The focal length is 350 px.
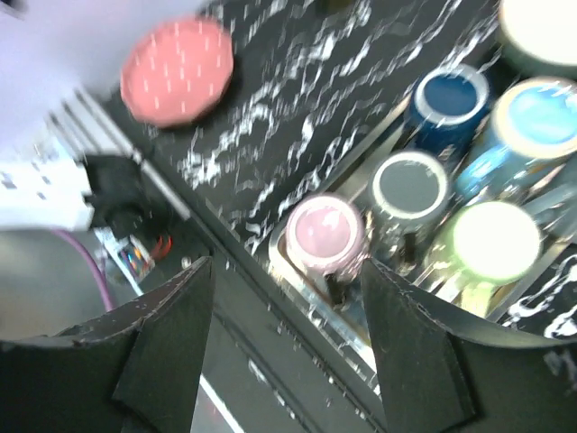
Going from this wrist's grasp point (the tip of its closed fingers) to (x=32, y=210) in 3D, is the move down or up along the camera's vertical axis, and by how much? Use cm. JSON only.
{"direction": "up", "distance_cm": 2.9}

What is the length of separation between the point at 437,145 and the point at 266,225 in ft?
0.772

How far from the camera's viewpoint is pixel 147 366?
8.0cm

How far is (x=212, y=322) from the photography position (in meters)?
0.457

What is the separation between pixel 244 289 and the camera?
0.461 metres

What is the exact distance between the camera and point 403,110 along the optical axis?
1.545ft

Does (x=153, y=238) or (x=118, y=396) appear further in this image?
(x=153, y=238)

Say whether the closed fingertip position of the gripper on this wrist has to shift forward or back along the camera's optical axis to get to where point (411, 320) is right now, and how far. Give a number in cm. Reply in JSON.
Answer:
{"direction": "back", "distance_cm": 6.1}

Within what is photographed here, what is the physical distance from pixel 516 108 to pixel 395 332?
0.327 m

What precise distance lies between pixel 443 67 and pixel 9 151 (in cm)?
71.8

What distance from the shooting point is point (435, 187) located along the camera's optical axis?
0.357 meters

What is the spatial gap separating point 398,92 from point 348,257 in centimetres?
26.7

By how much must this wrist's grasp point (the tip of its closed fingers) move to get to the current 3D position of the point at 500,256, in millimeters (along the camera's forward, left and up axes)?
(176, -196, -14)

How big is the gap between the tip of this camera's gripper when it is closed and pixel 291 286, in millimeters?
307

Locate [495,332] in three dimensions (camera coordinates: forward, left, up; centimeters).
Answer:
(7.2, -4.2, -2.3)

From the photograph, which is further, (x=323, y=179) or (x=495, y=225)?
(x=323, y=179)

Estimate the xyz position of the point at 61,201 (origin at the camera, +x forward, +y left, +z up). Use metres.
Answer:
(0.352, 0.232, 0.019)

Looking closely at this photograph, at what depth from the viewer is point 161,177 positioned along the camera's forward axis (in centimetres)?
53.6

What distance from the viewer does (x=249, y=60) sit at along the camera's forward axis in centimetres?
55.8

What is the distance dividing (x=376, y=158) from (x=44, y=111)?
56.5 centimetres

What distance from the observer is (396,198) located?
362mm

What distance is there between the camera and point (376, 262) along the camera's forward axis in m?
0.136

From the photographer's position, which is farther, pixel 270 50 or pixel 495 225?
pixel 270 50

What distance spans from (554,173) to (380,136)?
20.0 centimetres

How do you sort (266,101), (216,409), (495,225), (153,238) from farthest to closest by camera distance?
(266,101) → (153,238) → (216,409) → (495,225)

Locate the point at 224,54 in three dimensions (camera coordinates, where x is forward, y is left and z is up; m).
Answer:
(0.550, 0.105, 0.260)

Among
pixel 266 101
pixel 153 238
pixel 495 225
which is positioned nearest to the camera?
pixel 495 225
